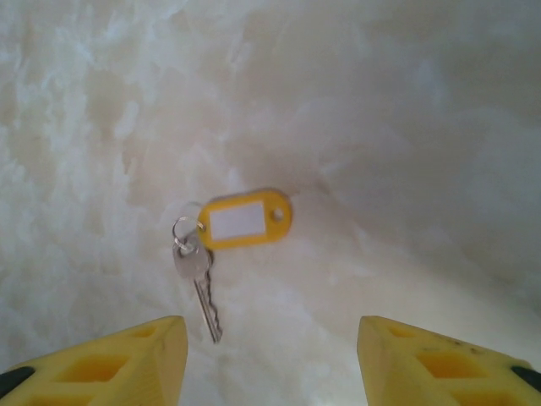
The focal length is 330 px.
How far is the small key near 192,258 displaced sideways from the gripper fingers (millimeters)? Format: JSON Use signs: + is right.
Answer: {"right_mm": -40}
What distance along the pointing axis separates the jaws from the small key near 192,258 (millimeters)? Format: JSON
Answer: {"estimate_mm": 71}
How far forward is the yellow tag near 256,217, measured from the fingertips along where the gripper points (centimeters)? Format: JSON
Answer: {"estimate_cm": 6.2}
